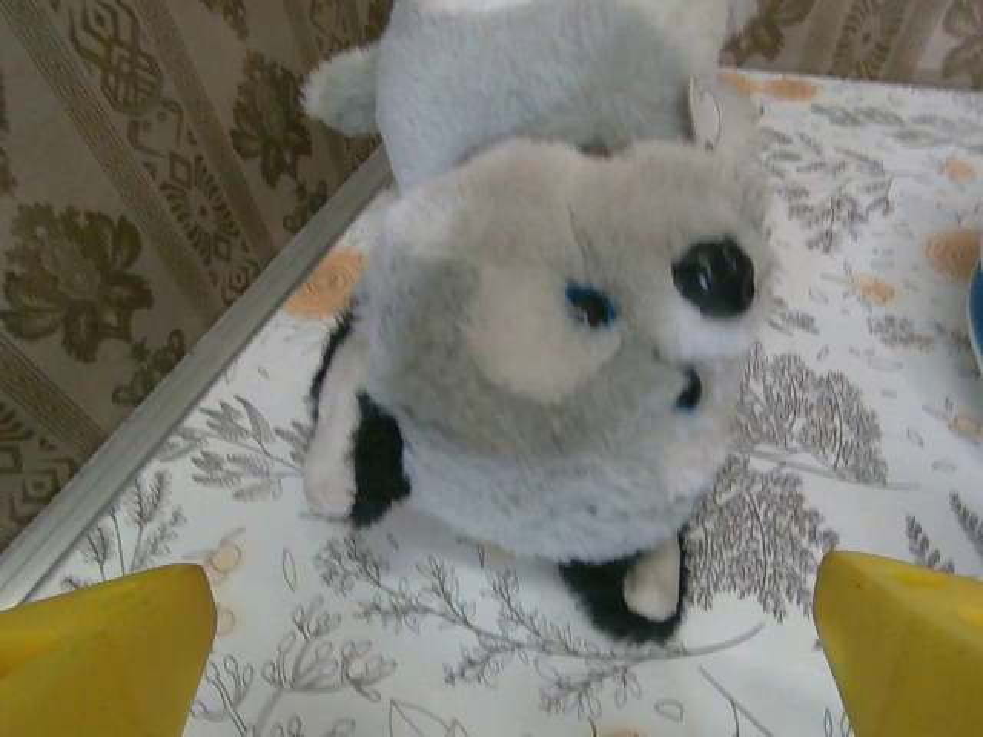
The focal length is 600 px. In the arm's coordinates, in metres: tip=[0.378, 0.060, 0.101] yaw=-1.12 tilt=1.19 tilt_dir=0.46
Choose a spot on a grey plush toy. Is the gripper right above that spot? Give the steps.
Grey plush toy: pixel (553, 353)
Going straight down, the gripper lands at: (522, 715)
Error right in the picture: about 0.011 m
Error up in the picture: about 0.050 m
Picture right, in the arm's axes = (cos(yaw), sin(yaw)) = (cos(-1.12), sin(-1.12)) = (0.436, -0.900)
Picture up, in the arm's axes = (-sin(yaw), cos(yaw)) = (0.900, 0.436)
Move = error right * picture right + error up * picture up = 0.011 * (0.436, -0.900) + 0.050 * (0.900, 0.436) = (0.050, 0.012) m
Goal = tip + move = (0.378, 0.060) + (0.050, 0.012) = (0.428, 0.072) m
Length of the move = sqrt(0.050^2 + 0.012^2) = 0.051 m
Lined up (within 0.02 m)? 0.051 >= 0.02, so no
